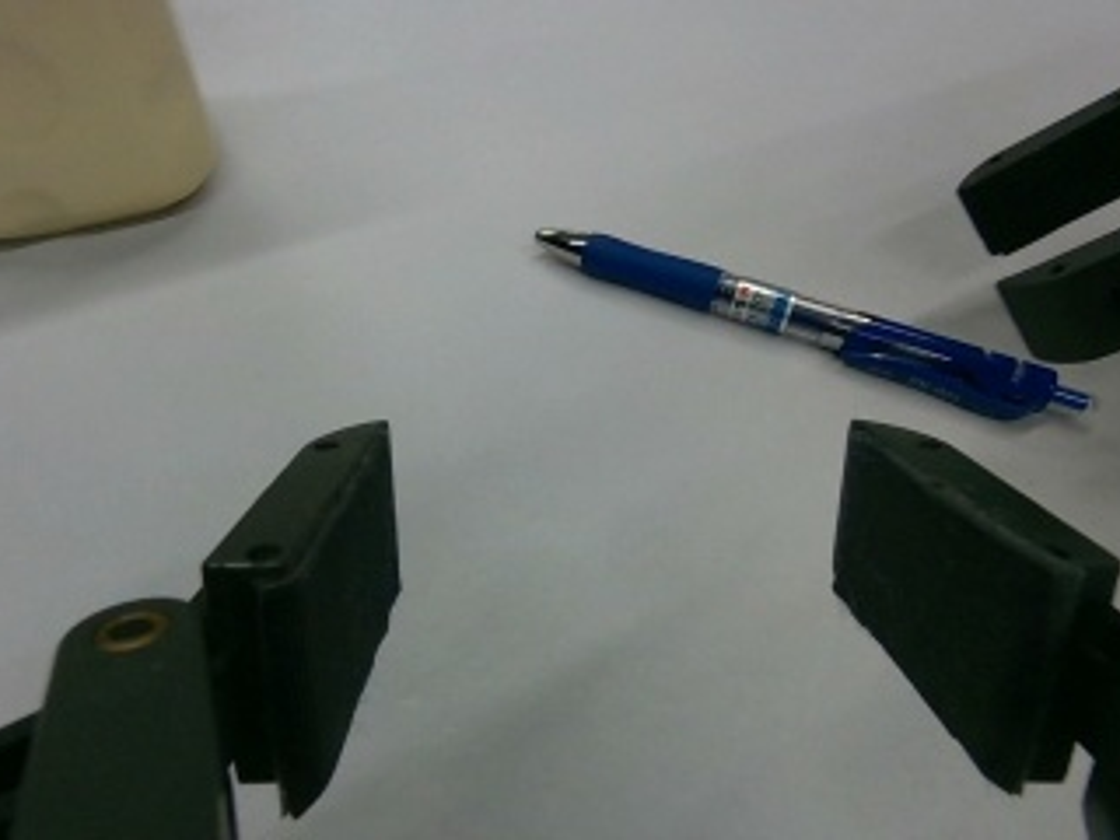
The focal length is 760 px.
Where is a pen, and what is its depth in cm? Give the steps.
Location: (796, 320)
Opposite edges: (546, 252), (1083, 410)
Span in pixels = sqrt((1083 - 546)**2 + (410 - 252)**2) = 560 px
True span ~ 14.9 cm
Distance = focal length * true span / span in pixels = 760 * 14.9 / 560 = 20.2 cm
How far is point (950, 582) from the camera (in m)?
0.078
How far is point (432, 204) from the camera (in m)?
0.245
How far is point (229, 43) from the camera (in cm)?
31.0
